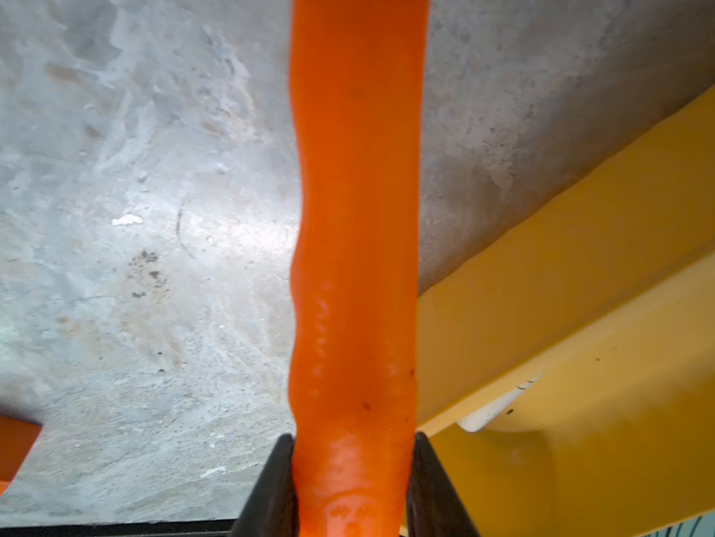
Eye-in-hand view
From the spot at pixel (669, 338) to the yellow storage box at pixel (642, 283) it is 194 mm.
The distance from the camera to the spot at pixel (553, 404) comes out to 264 mm.
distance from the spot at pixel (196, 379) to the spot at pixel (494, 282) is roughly 167 mm
